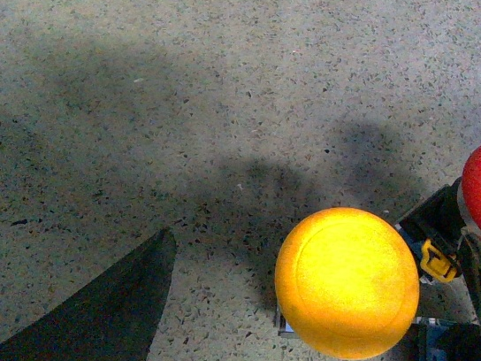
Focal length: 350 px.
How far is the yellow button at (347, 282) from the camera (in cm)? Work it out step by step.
Physical size ≈ 3.6 cm
Edge pixels: (347, 208), (347, 358)
Apparent size = 358 - 208 = 150 px
Depth = focal length × physical size / apparent size = 350 × 3.6 / 150 = 8.4 cm
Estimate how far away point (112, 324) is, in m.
0.071
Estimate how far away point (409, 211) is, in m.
0.170
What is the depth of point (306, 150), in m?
0.183
